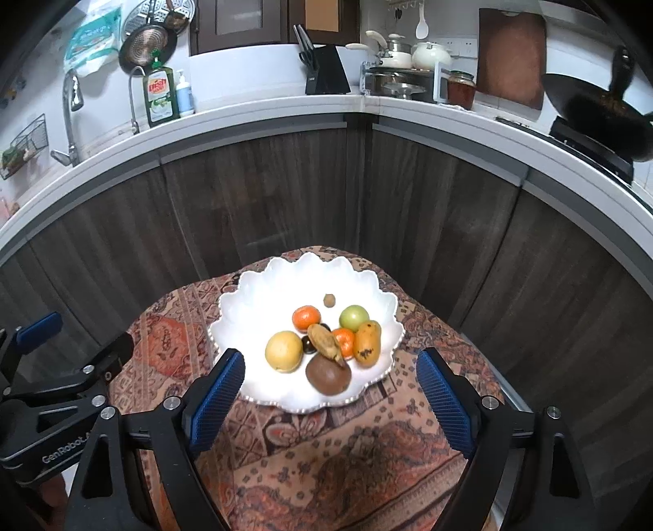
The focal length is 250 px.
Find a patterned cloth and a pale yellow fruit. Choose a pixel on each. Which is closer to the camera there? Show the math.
Patterned cloth: pixel (375, 463), depth ≈ 25.8 cm
Pale yellow fruit: pixel (284, 353), depth ≈ 32.9 cm
Comparison: 25.8 < 32.9
Answer: patterned cloth
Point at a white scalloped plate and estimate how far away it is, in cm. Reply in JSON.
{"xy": [259, 309], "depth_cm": 42.6}
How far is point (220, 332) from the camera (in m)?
0.347
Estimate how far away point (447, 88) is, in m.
0.609
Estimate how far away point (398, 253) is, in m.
0.566
